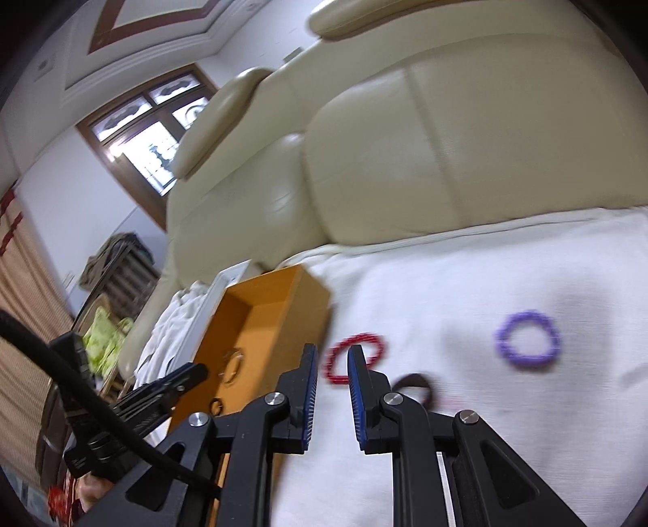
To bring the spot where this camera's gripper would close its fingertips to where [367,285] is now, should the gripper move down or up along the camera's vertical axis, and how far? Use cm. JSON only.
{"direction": "up", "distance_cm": 3.8}

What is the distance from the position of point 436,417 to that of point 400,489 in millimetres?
35

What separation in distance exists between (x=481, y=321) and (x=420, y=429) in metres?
0.172

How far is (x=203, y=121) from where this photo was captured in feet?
1.808

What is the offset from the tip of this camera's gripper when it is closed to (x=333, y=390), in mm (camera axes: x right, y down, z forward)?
(5, 68, 106)

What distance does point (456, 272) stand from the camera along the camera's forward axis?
0.812ft

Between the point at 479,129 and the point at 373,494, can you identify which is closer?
the point at 373,494

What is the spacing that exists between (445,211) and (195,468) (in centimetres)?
32.5

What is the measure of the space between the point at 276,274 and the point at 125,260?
6.590 ft

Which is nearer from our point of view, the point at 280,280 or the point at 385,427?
the point at 385,427

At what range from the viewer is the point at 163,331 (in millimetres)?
735

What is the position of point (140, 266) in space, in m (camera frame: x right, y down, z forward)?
(-1.563, -0.170, 1.650)

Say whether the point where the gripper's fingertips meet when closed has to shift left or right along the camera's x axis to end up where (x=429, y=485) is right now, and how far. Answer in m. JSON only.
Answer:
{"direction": "right", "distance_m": 0.023}

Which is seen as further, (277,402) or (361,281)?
(361,281)

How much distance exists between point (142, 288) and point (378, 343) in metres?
2.131

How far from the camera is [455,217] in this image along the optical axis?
0.271 meters

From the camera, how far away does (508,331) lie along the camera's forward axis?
0.168 metres

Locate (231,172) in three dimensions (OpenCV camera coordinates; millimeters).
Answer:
(-273, -322, 619)

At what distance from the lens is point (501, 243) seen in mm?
232

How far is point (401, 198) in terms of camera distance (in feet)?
1.001

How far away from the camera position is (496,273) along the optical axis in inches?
8.40

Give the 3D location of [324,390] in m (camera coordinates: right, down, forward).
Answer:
(-0.003, 0.107, 0.242)

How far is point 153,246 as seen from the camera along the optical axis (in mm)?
2246

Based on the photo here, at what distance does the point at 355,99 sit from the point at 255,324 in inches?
15.74

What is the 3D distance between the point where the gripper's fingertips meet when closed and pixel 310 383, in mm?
38

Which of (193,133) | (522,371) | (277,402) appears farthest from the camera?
(193,133)

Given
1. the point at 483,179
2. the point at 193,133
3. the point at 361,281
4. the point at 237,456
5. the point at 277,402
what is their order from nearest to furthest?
the point at 237,456, the point at 277,402, the point at 483,179, the point at 361,281, the point at 193,133
